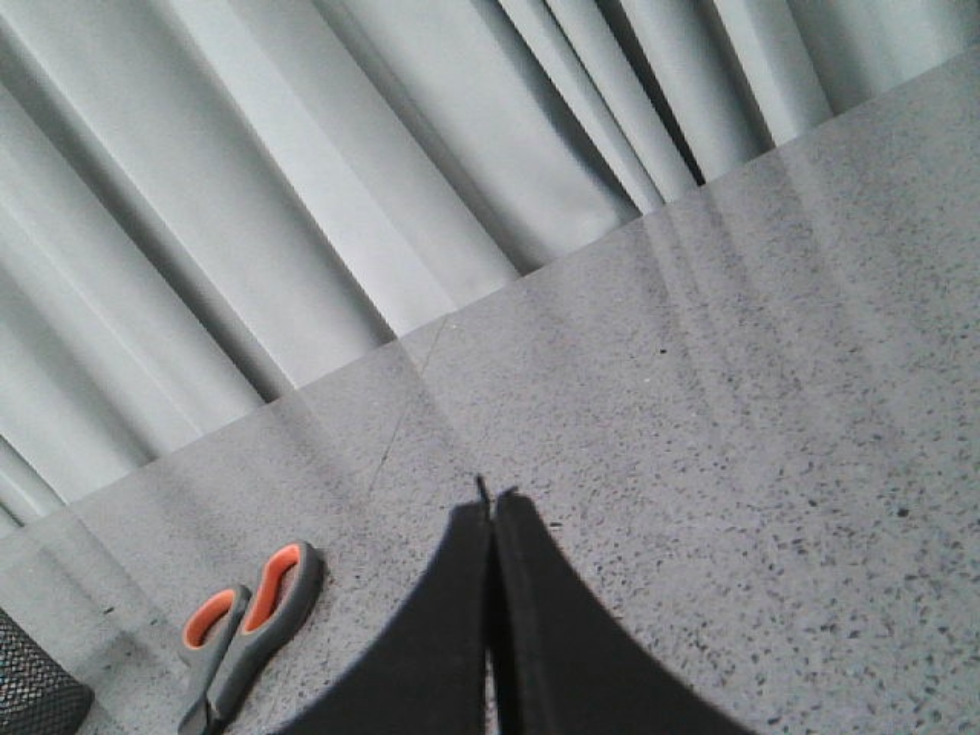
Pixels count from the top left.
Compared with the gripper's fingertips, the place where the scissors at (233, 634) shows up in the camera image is lower.
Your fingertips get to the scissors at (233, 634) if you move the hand 12.0 cm to the left, 17.5 cm down and 18.5 cm forward.
